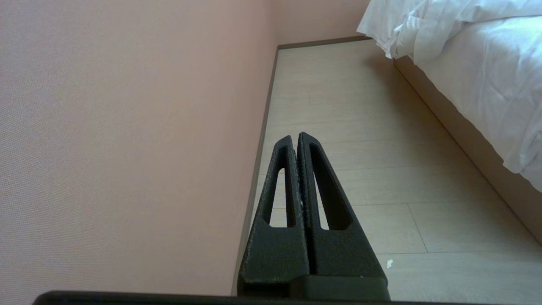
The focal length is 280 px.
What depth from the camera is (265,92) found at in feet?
5.201

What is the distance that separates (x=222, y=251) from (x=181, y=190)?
278 mm

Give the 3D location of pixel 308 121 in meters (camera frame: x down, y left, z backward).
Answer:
(-0.181, -0.196, -1.472)

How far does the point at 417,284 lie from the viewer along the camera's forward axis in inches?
29.31

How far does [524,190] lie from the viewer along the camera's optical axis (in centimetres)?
80.1

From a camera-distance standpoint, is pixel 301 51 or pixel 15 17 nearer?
pixel 15 17

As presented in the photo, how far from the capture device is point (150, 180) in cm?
42.4

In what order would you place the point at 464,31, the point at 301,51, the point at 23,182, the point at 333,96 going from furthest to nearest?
the point at 301,51 → the point at 333,96 → the point at 464,31 → the point at 23,182

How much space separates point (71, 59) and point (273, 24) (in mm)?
2137

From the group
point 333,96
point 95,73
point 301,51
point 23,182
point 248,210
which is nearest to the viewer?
point 23,182

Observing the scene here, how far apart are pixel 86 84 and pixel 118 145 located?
0.272 feet

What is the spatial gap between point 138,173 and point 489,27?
87.6 centimetres

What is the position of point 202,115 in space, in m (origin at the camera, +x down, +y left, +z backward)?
(-0.093, 0.163, -0.643)

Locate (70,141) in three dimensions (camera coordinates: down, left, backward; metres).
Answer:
(-0.014, 0.208, -0.282)

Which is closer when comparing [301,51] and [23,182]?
[23,182]

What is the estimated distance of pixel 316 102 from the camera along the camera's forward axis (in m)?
1.624

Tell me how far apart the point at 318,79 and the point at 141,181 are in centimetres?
166.4

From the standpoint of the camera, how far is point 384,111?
1.450 m

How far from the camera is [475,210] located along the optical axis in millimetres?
894

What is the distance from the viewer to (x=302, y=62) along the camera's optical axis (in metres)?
2.167

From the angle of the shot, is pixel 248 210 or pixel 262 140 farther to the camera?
pixel 262 140

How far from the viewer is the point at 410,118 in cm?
135.8

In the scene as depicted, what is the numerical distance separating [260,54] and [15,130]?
1.359 m
